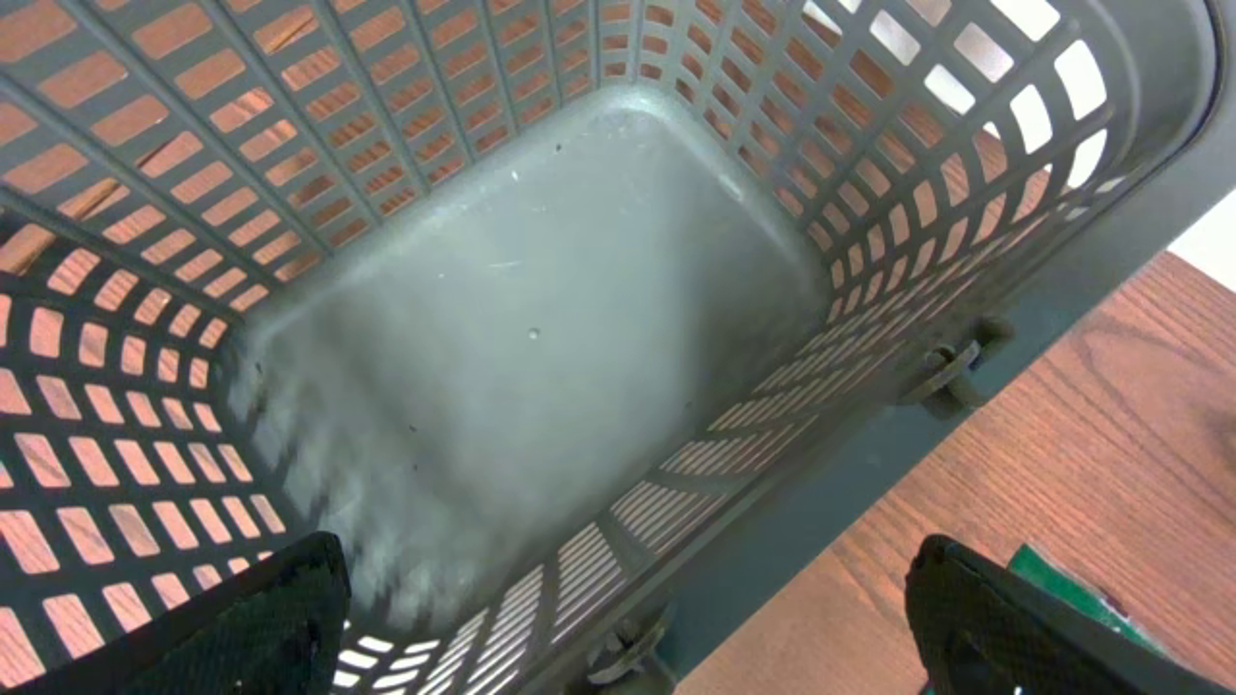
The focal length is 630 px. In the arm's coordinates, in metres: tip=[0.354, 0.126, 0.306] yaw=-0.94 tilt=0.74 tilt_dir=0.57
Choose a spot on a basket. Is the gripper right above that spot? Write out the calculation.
Basket: pixel (470, 263)
Spot straight below the gripper: (590, 542)
Gap right in the picture ≈ -0.081 m
Gap up in the picture ≈ 0.171 m
Picture right, in the arm's axes = (cos(yaw), sin(yaw)) = (cos(-0.94), sin(-0.94)) = (0.590, -0.808)
Picture up, in the arm's axes = (-sin(yaw), cos(yaw)) = (0.808, 0.590)
Move = gap right × picture right + gap up × picture up = -0.081 × (0.590, -0.808) + 0.171 × (0.808, 0.590) = (0.090, 0.166) m
Target = tip + move = (0.354, 0.126) + (0.090, 0.166) = (0.444, 0.292) m
Distance to move = √(0.090² + 0.166²) = 0.189 m
Lined up (within 0.02 m)? 0.189 ≥ 0.02, so no
